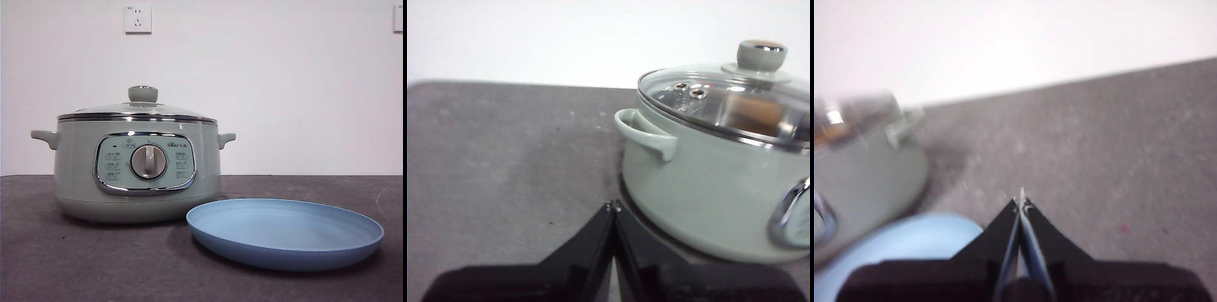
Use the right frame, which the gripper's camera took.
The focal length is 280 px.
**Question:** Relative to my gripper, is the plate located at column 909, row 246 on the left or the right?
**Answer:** Left

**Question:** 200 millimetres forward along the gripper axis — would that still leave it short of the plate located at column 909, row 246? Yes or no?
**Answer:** No

